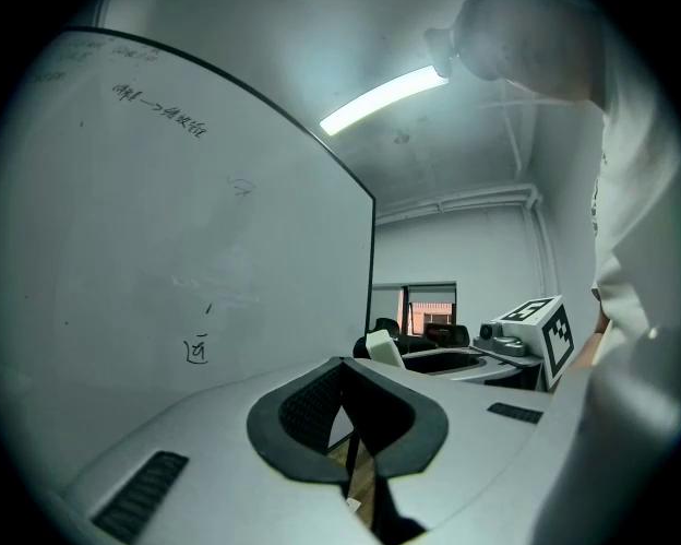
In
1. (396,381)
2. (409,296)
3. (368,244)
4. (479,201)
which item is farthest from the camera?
(409,296)

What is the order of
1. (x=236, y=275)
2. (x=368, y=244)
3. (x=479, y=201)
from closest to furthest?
(x=236, y=275), (x=368, y=244), (x=479, y=201)

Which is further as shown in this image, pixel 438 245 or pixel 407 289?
pixel 407 289

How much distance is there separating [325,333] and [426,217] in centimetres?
272.5

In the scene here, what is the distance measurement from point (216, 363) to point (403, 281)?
2.589m

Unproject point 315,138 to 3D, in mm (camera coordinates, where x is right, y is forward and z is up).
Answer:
(-70, 395, 386)

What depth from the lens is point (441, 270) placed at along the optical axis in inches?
85.79

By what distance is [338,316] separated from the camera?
0.431 m

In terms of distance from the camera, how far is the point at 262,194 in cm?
28.1

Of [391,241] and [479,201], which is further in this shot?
[391,241]

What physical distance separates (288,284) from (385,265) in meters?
2.572

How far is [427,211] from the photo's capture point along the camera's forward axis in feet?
7.322

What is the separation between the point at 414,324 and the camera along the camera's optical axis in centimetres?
244.7

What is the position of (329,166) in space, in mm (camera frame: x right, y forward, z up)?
(-33, 435, 311)

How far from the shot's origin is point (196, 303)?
19.1cm

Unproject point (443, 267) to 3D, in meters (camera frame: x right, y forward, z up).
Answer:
(1.497, 2.169, 0.083)

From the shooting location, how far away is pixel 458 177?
1933mm

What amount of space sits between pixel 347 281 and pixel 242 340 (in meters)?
0.308

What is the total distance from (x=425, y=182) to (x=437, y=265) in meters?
1.295

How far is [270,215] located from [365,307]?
397mm

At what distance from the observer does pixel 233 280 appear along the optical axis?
0.237 m

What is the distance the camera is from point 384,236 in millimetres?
2855

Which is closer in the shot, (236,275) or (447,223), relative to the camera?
(236,275)
